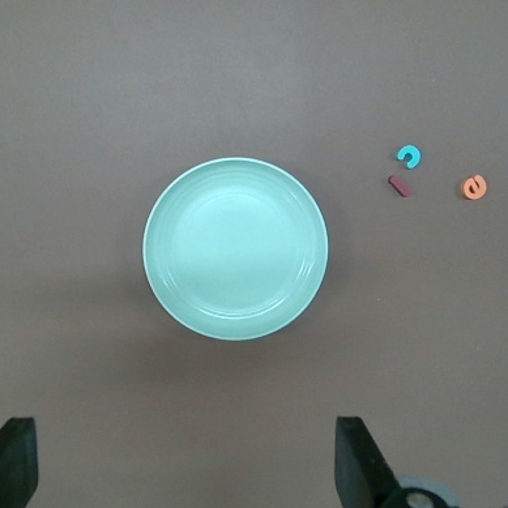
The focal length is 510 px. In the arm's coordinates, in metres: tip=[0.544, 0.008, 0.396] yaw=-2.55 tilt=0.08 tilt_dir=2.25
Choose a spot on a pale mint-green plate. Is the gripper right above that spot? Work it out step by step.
Pale mint-green plate: at (234, 238)
Spot straight below the gripper: (207, 232)
Error right in the image ≈ 0.029 m
Error up in the image ≈ -0.006 m
Image right, in the arm's axes = (cos(yaw), sin(yaw)) = (cos(-2.55), sin(-2.55)) = (-0.830, -0.558)
Image up, in the arm's axes = (-sin(yaw), cos(yaw)) = (0.558, -0.830)
Move = error right × image right + error up × image up = 0.029 × (-0.830, -0.558) + (-0.006) × (0.558, -0.830) = (-0.027, -0.011) m
New position = tip + move = (0.544, 0.008) + (-0.027, -0.011) = (0.517, -0.003) m
Length of the move = √((-0.027)² + (-0.011)²) = 0.029 m
Lined up (within 0.02 m)? 0.029 ≥ 0.02, so no
